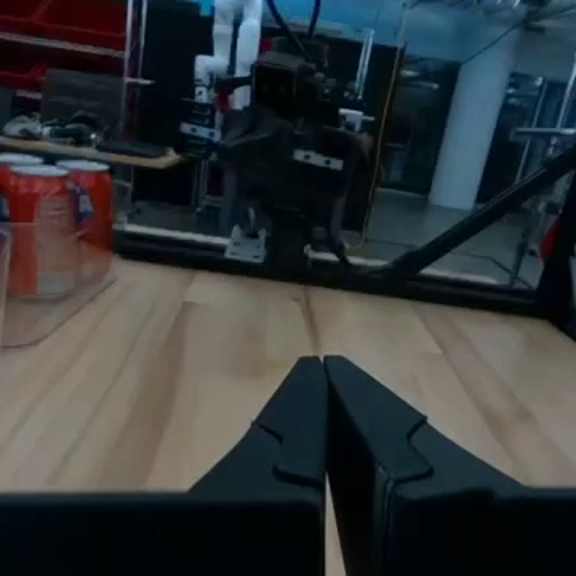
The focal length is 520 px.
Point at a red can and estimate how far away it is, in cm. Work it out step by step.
Position in the image: (39, 199)
Edges: (38, 167), (45, 296)
Span in pixels = sqrt((45 - 38)^2 + (296 - 167)^2) = 129 px
True span: about 12.2 cm
Distance = focal length * true span / span in pixels = 520 * 12.2 / 129 = 49.2 cm
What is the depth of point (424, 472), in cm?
6.1
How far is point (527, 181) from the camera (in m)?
0.655
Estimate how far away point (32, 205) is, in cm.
46.7
